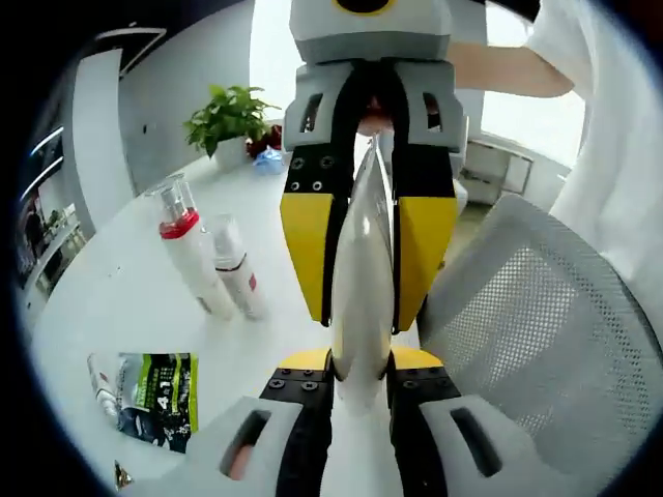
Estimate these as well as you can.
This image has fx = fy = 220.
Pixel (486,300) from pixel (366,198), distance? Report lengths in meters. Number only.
0.163
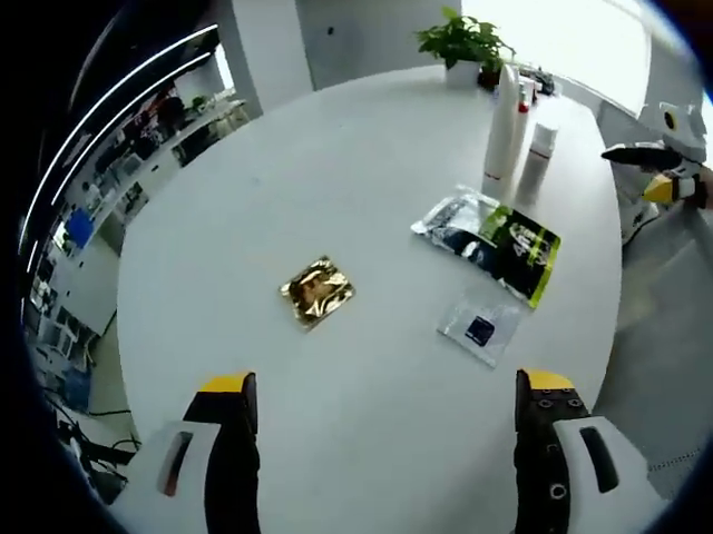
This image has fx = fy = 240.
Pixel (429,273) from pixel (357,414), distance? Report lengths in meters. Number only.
0.148
